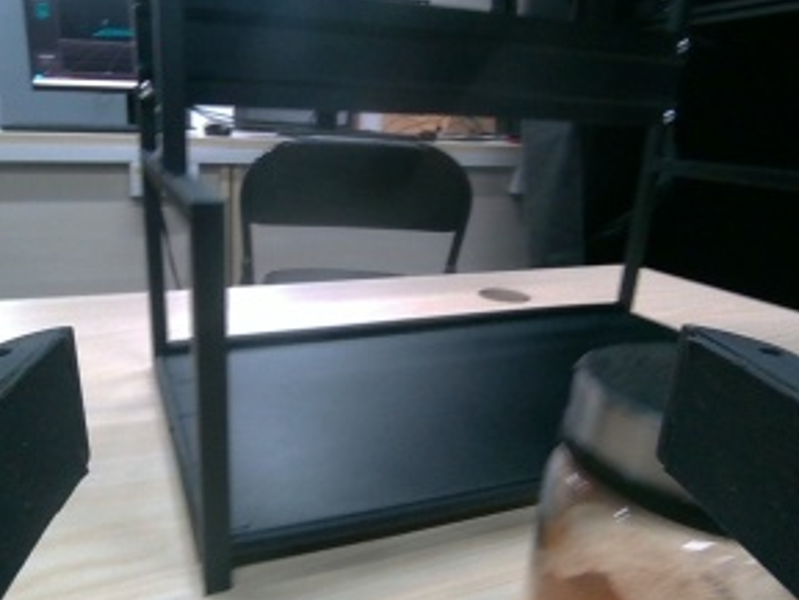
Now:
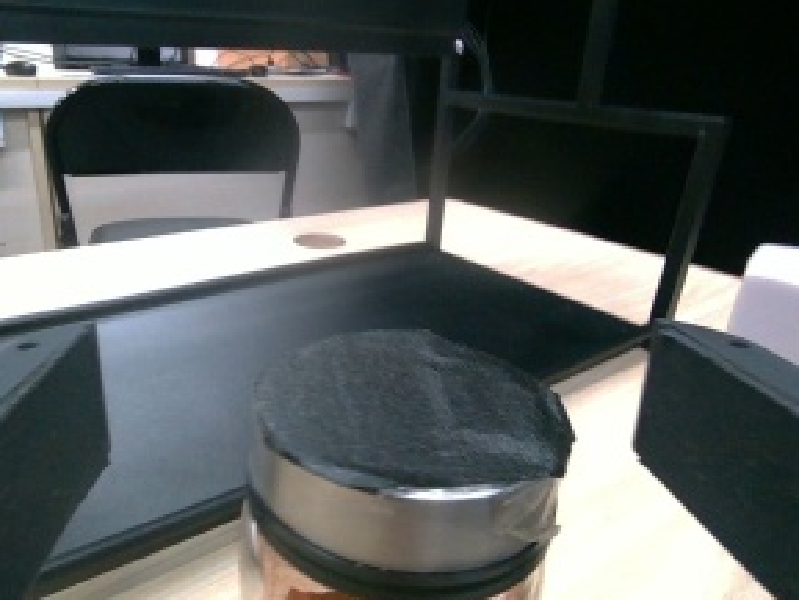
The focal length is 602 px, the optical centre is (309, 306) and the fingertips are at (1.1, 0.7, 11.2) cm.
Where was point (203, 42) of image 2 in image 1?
[403, 109]
